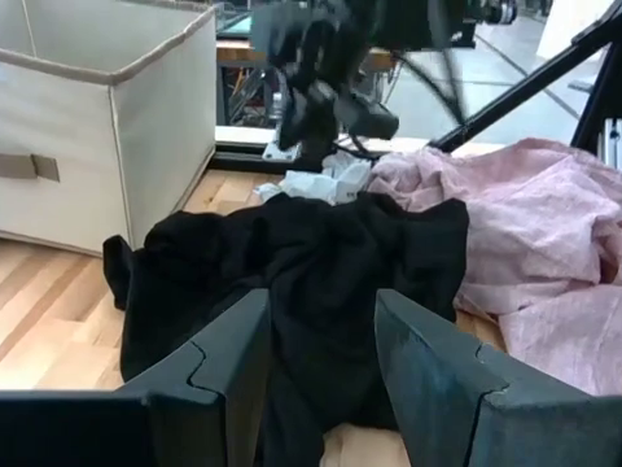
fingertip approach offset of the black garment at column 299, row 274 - 213 millimeters
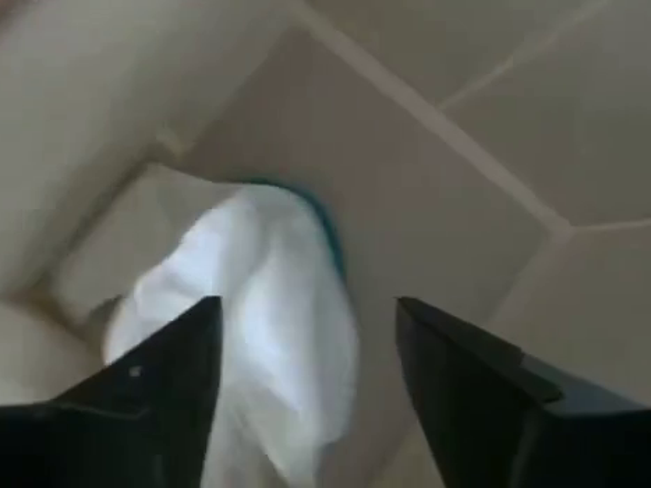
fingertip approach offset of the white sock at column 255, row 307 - 154 millimeters
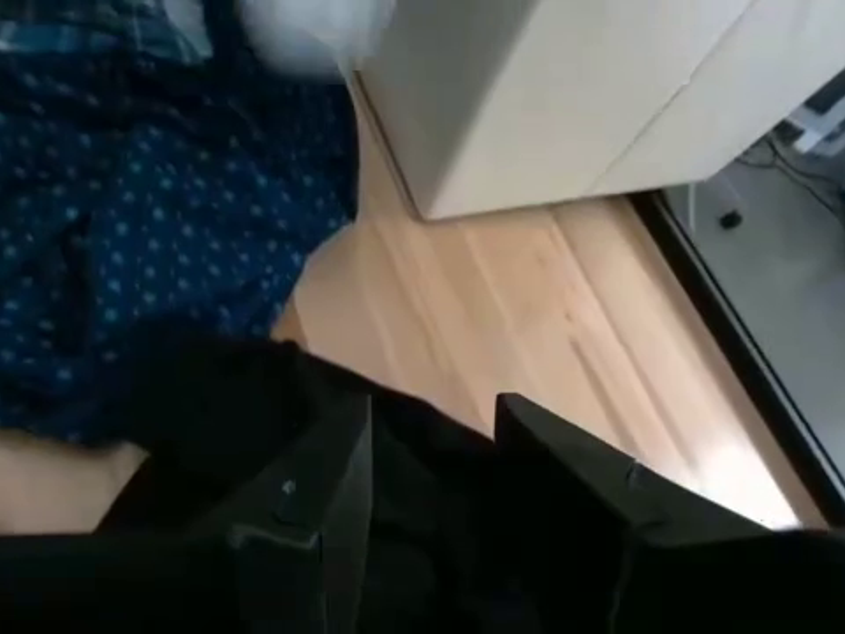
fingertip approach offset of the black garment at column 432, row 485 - 125 millimeters
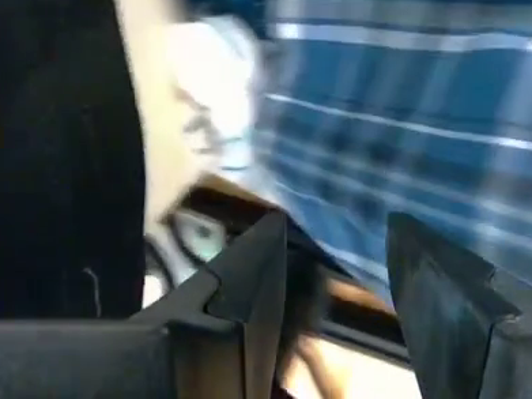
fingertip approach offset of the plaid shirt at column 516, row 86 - 20 millimeters
